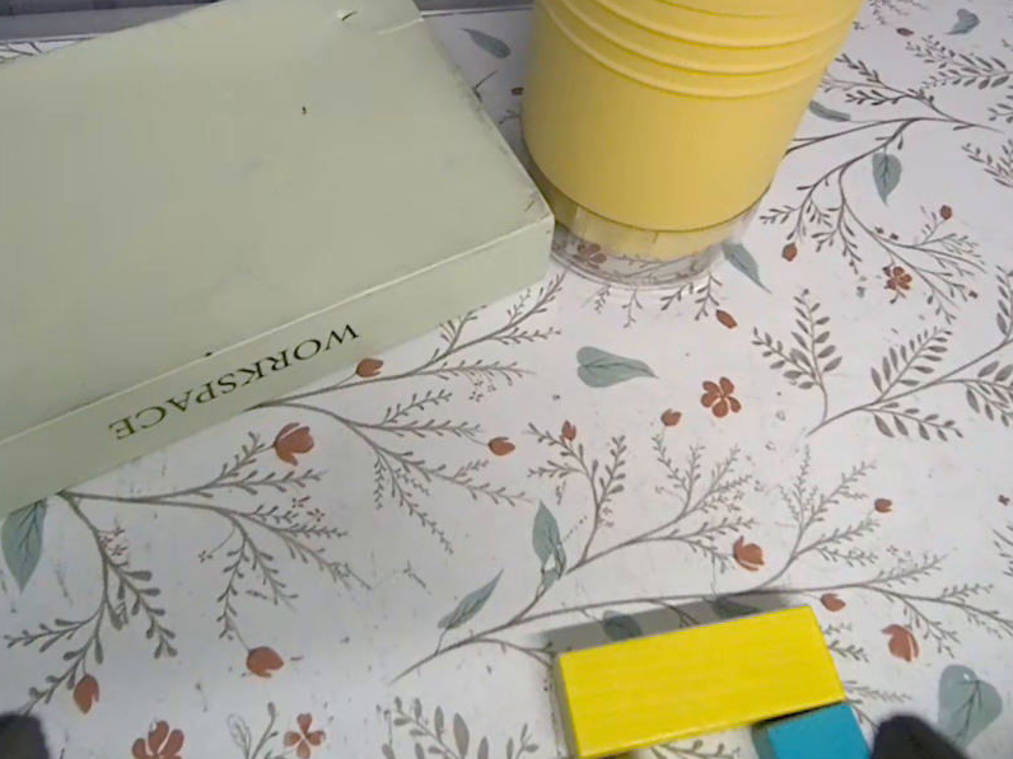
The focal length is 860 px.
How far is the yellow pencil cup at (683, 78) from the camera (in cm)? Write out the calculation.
True span: about 9.9 cm
Edge pixels: (530, 47), (808, 104)
Apparent span = sqrt((808 - 530)^2 + (104 - 47)^2) = 284 px
Distance from the camera = focal length * true span / apparent span = 860 * 9.9 / 284 = 30.0 cm
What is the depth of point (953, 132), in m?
0.44
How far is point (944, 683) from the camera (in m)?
0.29
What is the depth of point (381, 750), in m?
0.27
